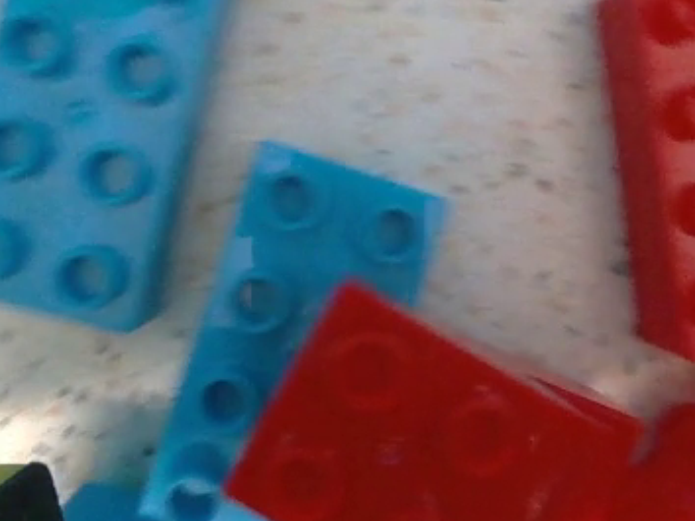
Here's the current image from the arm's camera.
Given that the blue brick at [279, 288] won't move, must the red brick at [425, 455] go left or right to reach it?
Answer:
left
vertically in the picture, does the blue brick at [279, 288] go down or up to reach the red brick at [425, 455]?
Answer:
down
